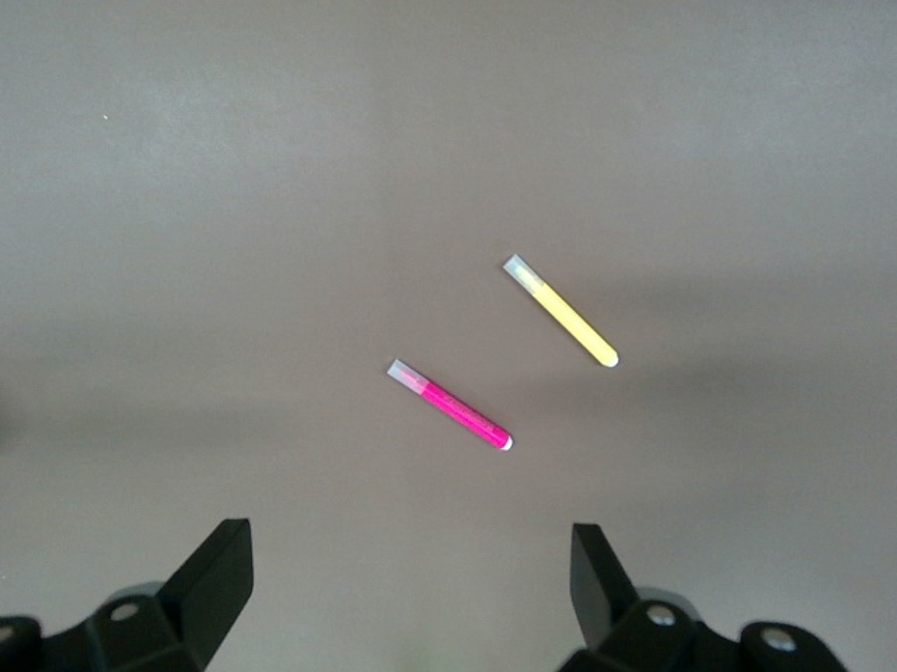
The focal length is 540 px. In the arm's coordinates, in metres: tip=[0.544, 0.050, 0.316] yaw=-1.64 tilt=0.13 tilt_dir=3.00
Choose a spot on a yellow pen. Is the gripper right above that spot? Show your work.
Yellow pen: pixel (550, 300)
Spot straight below the gripper: (438, 319)
Gap right in the image ≈ 0.095 m
Gap up in the image ≈ 0.018 m
Image right, in the arm's axes = (cos(yaw), sin(yaw)) = (cos(-1.64), sin(-1.64)) = (-0.069, -0.998)
Image up, in the arm's axes = (-sin(yaw), cos(yaw)) = (0.998, -0.069)
Move = gap right × image right + gap up × image up = 0.095 × (-0.069, -0.998) + 0.018 × (0.998, -0.069) = (0.011, -0.096) m
Goal = tip + move = (0.544, 0.050) + (0.011, -0.096) = (0.555, -0.046) m
Length of the move = √(0.011² + (-0.096)²) = 0.097 m
Lined up (within 0.02 m)? 0.097 ≥ 0.02, so no
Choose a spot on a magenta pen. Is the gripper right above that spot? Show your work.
Magenta pen: pixel (450, 405)
Spot straight below the gripper: (438, 319)
Gap right in the image ≈ 0.009 m
Gap up in the image ≈ -0.077 m
Image right, in the arm's axes = (cos(yaw), sin(yaw)) = (cos(-1.64), sin(-1.64)) = (-0.069, -0.998)
Image up, in the arm's axes = (-sin(yaw), cos(yaw)) = (0.998, -0.069)
Move = gap right × image right + gap up × image up = 0.009 × (-0.069, -0.998) + (-0.077) × (0.998, -0.069) = (-0.077, -0.004) m
Goal = tip + move = (0.544, 0.050) + (-0.077, -0.004) = (0.467, 0.046) m
Length of the move = √((-0.077)² + (-0.004)²) = 0.077 m
Lined up (within 0.02 m)? 0.077 ≥ 0.02, so no
